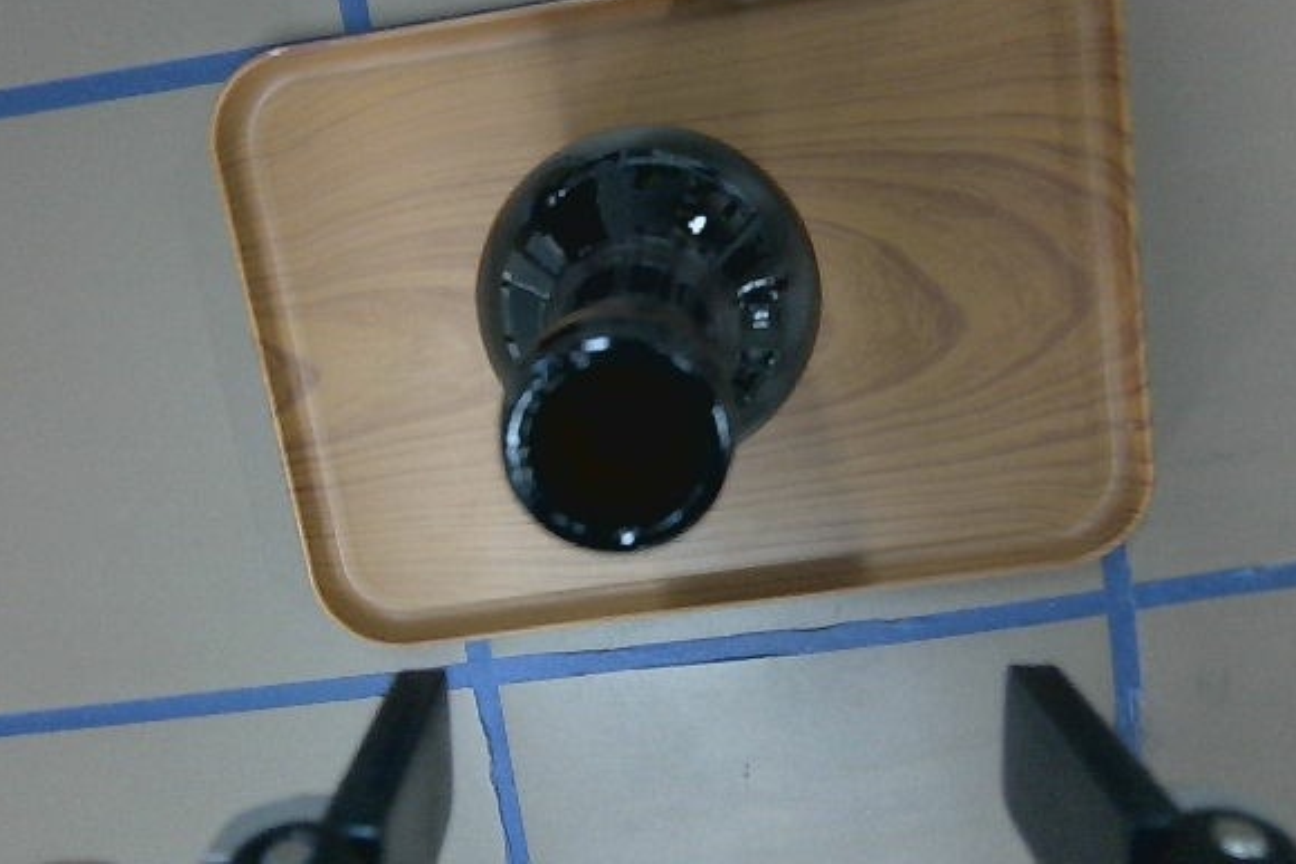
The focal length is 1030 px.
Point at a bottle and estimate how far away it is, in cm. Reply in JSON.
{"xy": [646, 289], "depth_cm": 16.3}
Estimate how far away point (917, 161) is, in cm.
35.7
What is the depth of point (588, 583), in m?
0.39
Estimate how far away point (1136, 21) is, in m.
0.35
